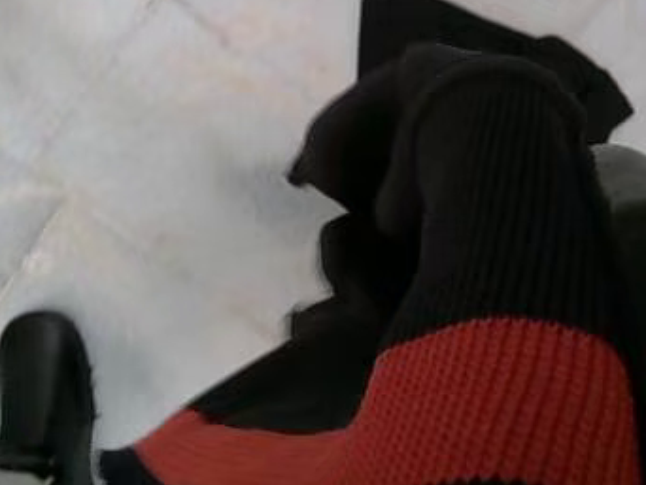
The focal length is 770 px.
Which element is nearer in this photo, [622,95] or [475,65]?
[475,65]

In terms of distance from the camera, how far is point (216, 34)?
2.132 ft

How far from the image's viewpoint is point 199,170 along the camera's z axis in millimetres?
656

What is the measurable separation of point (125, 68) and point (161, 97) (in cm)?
3.9

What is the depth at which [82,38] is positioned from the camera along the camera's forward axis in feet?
2.173

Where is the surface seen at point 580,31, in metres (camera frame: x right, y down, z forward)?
(0.222, -0.182, 0.619)

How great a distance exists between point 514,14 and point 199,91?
0.276 metres

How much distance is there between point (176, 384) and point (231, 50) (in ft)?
0.920

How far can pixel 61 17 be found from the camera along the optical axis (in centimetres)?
66.4

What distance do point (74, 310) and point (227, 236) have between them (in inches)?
5.40

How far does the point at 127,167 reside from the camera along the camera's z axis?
2.169ft

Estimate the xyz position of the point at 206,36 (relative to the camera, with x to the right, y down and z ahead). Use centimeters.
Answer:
(-9.6, -17.5, 65.1)

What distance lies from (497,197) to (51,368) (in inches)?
24.19

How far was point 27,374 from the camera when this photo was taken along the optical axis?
628 millimetres

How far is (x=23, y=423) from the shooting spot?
0.609 m

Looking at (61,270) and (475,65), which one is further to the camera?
(61,270)

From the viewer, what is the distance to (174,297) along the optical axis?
658mm

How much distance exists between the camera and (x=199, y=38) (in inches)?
25.65

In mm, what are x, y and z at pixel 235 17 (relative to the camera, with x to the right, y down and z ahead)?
(-73, -191, 648)

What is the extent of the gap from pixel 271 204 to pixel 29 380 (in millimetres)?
225
